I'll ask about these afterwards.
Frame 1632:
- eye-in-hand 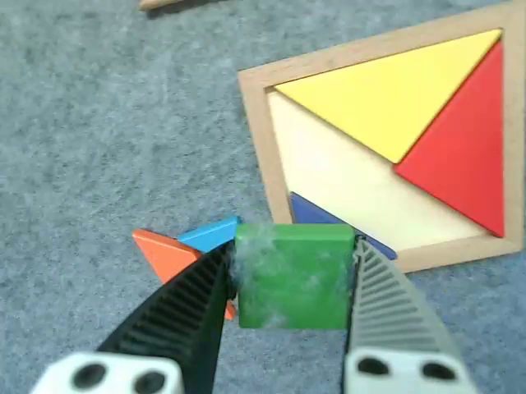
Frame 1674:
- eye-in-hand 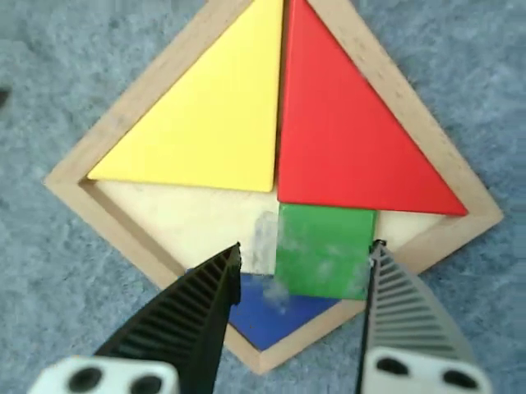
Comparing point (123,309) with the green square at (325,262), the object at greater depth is point (123,309).
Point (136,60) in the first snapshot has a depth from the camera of 6.9 inches.
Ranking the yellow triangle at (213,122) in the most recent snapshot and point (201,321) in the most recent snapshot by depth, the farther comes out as the yellow triangle at (213,122) in the most recent snapshot.
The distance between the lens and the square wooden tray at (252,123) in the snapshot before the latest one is 6.8 inches.
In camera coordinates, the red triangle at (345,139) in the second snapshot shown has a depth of 5.0 inches.
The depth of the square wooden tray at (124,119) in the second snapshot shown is 5.1 inches.
